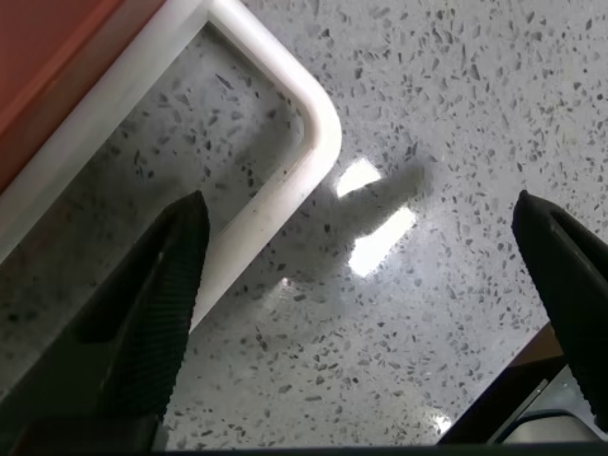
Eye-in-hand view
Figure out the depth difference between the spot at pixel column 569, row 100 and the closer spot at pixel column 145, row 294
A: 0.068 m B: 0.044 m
A

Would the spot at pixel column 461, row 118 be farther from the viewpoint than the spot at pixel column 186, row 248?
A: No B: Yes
B

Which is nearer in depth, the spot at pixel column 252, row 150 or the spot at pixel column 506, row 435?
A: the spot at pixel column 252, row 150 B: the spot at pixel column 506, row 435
A

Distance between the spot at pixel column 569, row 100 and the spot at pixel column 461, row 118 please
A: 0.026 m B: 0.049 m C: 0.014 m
B

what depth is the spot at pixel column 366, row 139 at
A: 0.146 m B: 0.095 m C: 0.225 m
A

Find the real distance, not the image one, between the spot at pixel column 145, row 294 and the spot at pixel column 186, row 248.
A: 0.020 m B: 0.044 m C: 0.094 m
A

